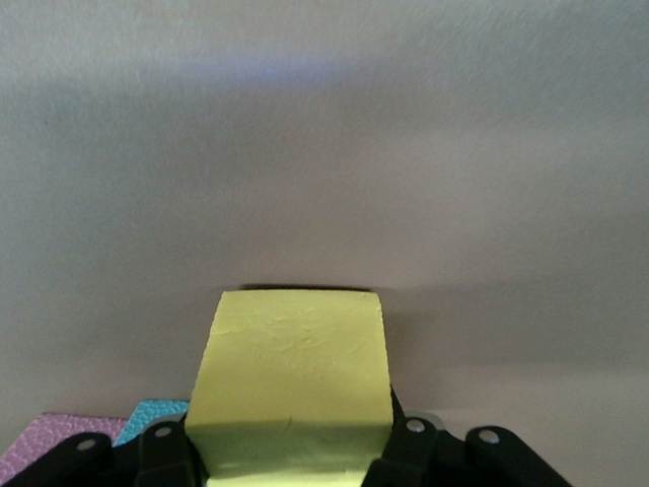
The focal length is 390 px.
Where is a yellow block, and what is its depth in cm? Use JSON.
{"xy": [291, 405], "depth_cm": 11.2}
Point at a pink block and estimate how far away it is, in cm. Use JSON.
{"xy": [48, 430], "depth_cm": 20.3}
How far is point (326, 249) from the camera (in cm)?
15.4
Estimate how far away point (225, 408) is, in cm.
11.2
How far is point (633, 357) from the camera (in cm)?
16.8
